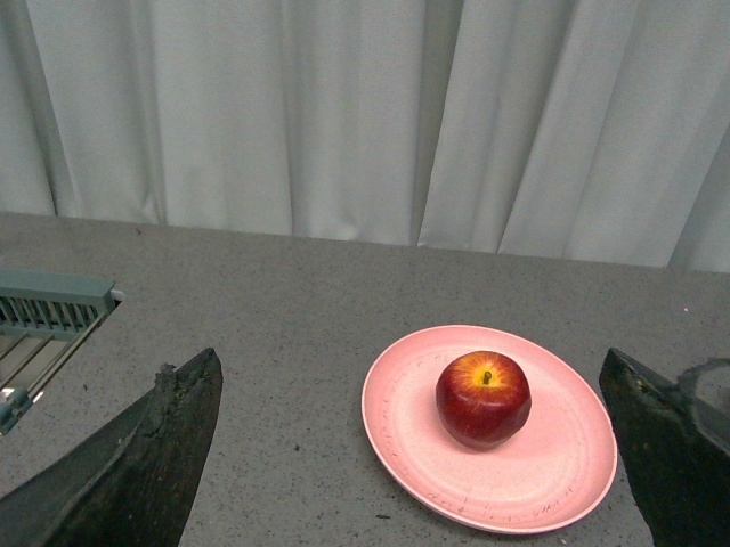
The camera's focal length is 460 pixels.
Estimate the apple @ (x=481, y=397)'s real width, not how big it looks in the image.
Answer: Roughly 7.8 centimeters.
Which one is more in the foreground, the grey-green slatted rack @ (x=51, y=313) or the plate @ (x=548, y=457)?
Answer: The plate, I think.
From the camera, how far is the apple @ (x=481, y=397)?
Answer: Its depth is about 37.1 centimeters.
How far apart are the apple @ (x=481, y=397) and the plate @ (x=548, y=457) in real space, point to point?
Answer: Approximately 9.6 centimeters.
